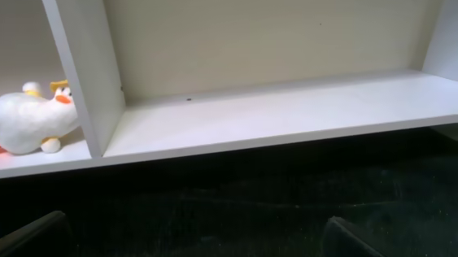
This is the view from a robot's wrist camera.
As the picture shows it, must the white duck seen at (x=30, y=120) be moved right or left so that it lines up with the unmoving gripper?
right
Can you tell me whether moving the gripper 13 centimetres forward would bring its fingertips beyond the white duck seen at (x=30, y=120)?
no
